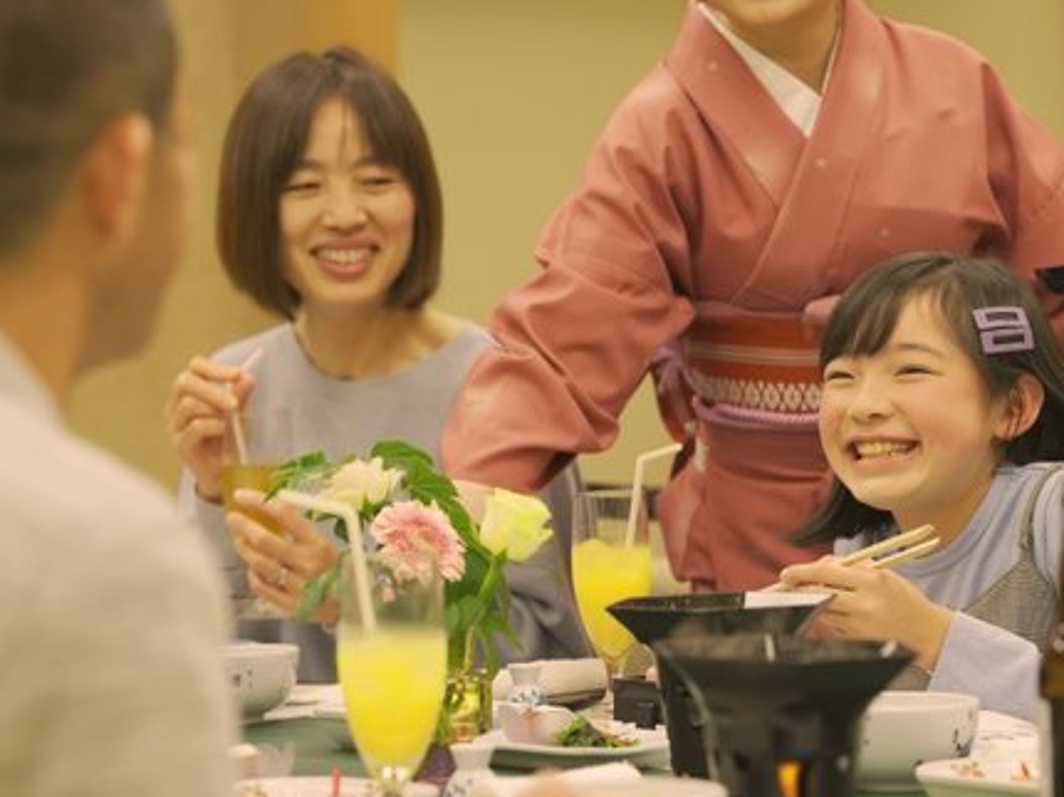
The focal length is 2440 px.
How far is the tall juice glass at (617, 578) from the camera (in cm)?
264.8
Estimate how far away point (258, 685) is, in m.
2.545
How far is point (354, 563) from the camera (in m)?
1.954
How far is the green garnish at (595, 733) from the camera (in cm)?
220.9
